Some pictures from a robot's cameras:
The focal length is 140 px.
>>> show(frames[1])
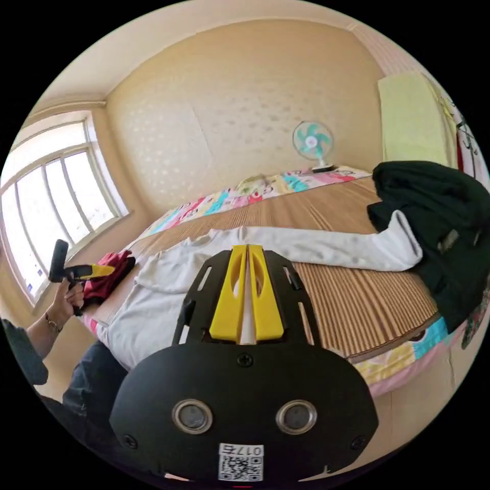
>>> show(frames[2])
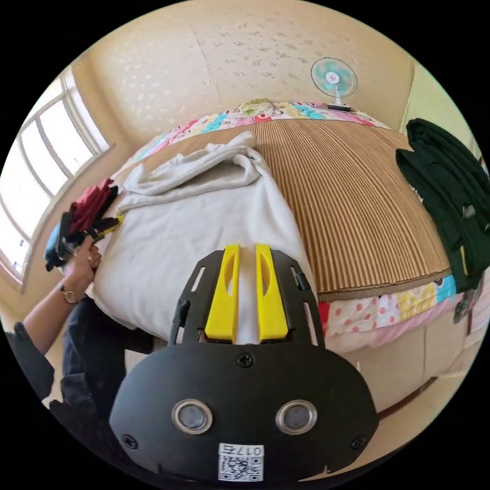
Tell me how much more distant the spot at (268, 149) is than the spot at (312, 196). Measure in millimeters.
142
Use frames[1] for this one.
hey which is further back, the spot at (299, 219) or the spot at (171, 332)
spot at (299, 219)
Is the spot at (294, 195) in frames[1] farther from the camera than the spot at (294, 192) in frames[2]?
Yes
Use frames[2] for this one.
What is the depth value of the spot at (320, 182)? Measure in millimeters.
271
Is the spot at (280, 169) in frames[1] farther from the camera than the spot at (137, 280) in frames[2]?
Yes
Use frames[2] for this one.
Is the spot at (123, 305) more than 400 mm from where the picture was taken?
No
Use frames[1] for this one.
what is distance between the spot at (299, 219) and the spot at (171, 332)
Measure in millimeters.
581
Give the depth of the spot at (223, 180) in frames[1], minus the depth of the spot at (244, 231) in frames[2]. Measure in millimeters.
1438
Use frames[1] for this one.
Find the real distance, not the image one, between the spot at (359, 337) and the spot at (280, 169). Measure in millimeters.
1720
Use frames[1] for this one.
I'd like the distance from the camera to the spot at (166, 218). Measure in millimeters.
1566
